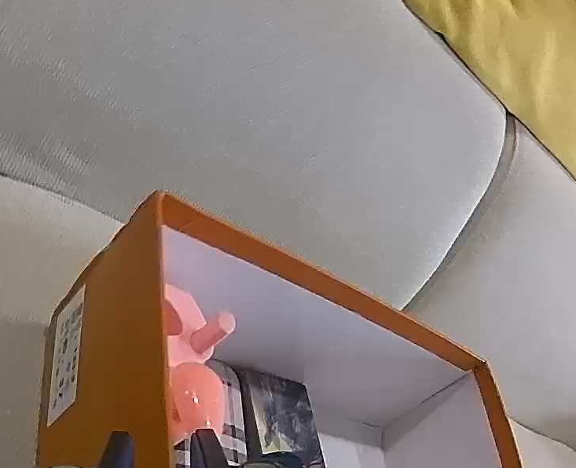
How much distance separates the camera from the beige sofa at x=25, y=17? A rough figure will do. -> ~36cm
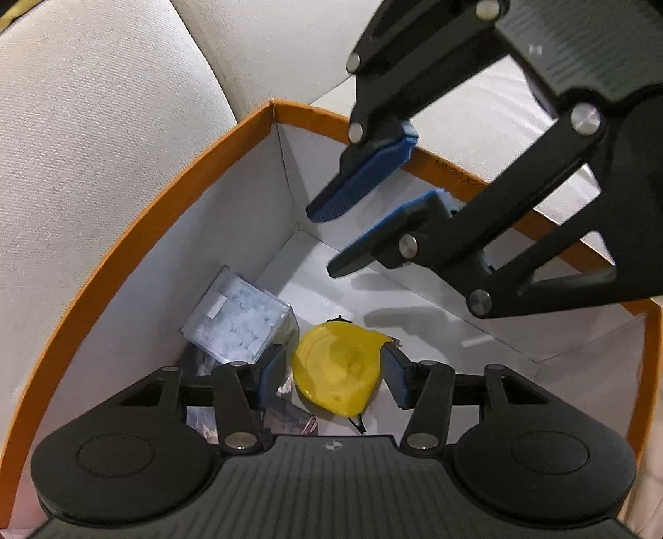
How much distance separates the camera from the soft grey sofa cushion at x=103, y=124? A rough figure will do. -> ~17cm
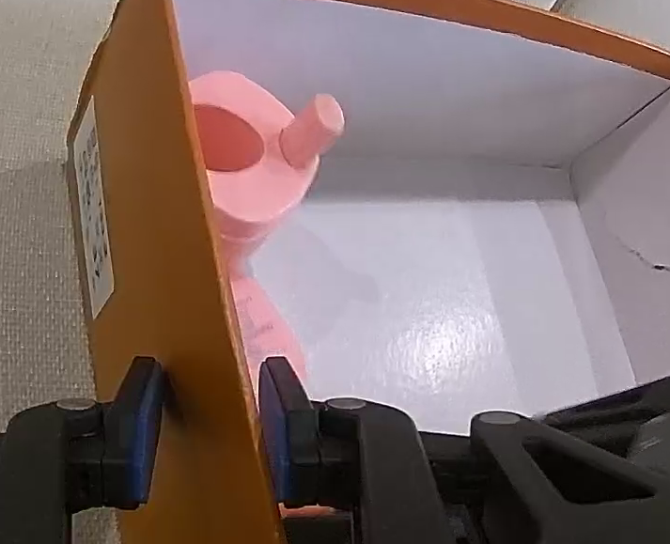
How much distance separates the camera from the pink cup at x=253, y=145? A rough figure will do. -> ~20cm
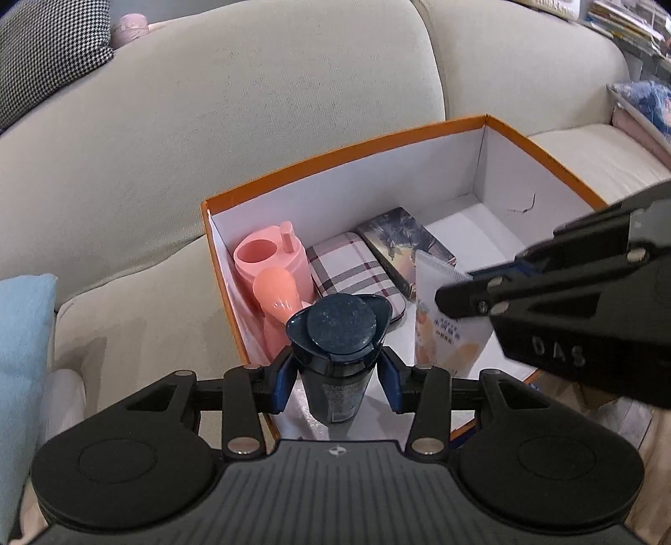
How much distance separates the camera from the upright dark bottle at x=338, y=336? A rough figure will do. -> ~12cm
